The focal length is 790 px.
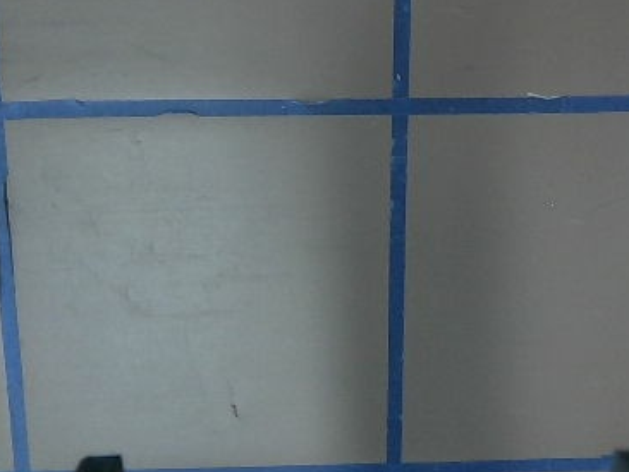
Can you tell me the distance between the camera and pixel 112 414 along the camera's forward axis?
0.51 m

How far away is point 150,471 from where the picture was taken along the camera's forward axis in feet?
1.72

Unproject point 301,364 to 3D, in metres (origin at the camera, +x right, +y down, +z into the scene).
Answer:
(-0.008, 0.082, 0.512)

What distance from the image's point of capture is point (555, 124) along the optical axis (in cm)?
48.0

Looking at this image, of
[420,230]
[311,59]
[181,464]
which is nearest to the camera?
[311,59]

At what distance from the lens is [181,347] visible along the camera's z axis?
1.656ft

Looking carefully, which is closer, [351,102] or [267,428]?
[351,102]

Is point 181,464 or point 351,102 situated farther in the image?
point 181,464

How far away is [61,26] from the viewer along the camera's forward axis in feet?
1.48

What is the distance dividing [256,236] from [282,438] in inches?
5.37

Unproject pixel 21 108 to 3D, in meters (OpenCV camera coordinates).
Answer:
(-0.173, -0.075, 0.462)

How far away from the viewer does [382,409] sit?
0.52 metres

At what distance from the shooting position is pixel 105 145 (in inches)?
18.51

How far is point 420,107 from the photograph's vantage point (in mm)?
473

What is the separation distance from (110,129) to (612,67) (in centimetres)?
30.2

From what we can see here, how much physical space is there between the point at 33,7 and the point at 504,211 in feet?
1.00

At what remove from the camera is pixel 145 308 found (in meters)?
0.50

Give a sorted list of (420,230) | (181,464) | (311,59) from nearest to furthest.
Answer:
(311,59), (420,230), (181,464)

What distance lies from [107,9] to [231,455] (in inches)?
11.46

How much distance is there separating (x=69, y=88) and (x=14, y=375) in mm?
185

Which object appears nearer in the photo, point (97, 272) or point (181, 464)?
point (97, 272)

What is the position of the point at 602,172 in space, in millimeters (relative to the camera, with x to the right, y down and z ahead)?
(177, -39, 489)

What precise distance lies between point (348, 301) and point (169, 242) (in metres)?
0.12
